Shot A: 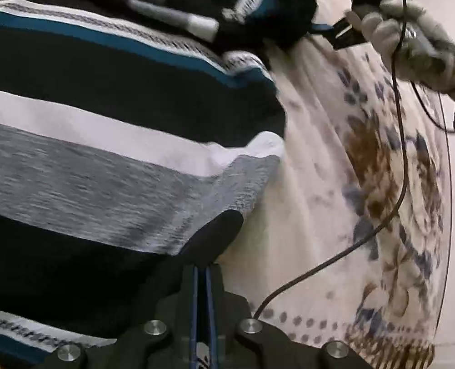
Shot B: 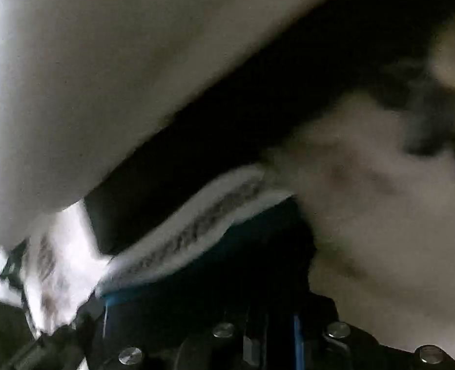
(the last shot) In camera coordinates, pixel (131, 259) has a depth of 109 millimetres.
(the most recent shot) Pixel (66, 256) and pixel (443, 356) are 271 millimetres apart.
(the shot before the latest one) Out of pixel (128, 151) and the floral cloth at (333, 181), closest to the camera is pixel (128, 151).
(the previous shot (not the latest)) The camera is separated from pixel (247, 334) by 76 millimetres.
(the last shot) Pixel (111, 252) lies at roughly 115 millimetres from the camera.
